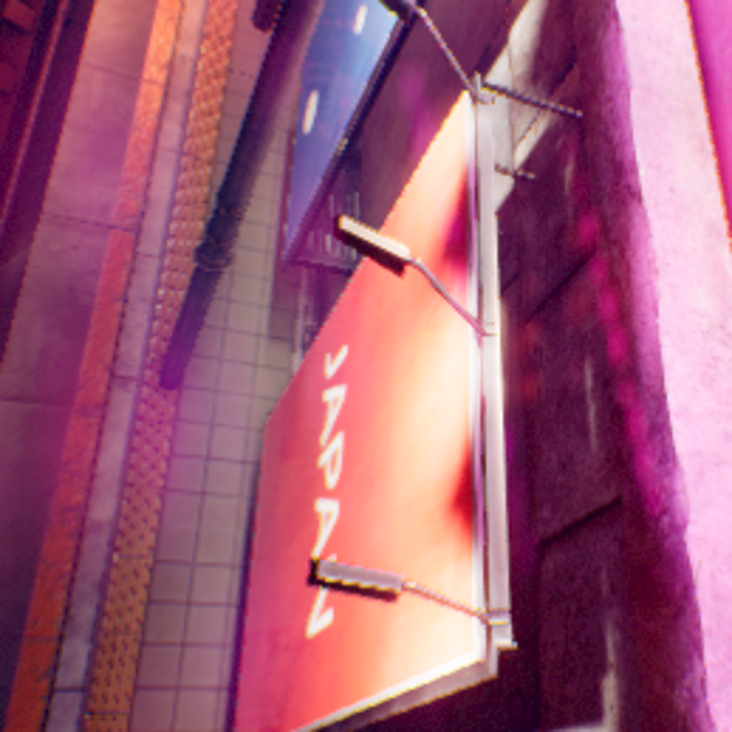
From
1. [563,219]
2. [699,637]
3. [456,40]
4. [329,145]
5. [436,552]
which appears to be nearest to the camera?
[699,637]

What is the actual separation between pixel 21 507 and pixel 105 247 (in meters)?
2.71

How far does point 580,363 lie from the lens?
4.06 m

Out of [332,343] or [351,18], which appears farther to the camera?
[351,18]

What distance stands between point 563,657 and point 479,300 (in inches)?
61.0

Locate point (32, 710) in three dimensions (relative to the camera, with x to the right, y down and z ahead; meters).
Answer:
(-2.48, 2.67, 7.92)

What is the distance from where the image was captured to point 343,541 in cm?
504

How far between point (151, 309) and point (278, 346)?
127 centimetres

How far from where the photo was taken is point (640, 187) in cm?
345

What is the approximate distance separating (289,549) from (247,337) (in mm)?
3876

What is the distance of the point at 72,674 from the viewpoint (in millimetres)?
8083

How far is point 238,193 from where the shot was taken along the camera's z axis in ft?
21.0

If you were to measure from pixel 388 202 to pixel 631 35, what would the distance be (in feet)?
14.3

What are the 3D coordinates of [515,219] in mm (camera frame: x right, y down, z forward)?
(903, -868, 5202)

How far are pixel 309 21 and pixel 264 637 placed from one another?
4062mm

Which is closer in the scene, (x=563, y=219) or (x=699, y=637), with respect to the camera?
(x=699, y=637)

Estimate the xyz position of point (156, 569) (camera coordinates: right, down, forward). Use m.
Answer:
(-1.72, 1.76, 8.59)

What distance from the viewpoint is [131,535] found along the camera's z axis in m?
8.64

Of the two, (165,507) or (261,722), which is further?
(165,507)

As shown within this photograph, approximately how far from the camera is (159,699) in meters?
8.17

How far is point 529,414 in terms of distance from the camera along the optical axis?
451 cm

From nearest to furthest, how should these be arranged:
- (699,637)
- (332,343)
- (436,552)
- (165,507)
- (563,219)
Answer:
(699,637) < (436,552) < (563,219) < (332,343) < (165,507)

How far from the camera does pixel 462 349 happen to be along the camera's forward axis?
377 centimetres
